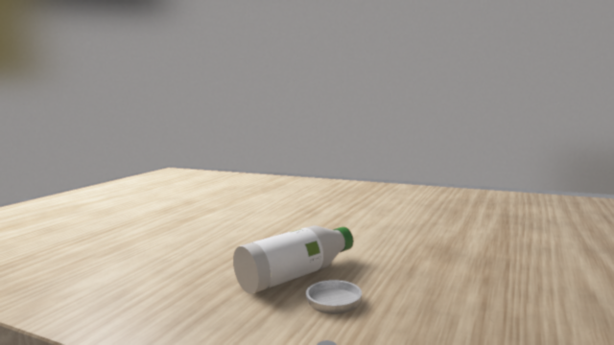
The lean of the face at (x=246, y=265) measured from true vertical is 0 degrees.
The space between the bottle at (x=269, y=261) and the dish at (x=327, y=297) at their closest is 0.026 m.
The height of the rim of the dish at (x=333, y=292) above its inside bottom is 0.008 m.
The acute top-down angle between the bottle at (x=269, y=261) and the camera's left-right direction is 39 degrees.
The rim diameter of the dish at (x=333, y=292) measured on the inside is 0.051 m.
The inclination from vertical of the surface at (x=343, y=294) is 88 degrees.
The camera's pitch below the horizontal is 11 degrees.
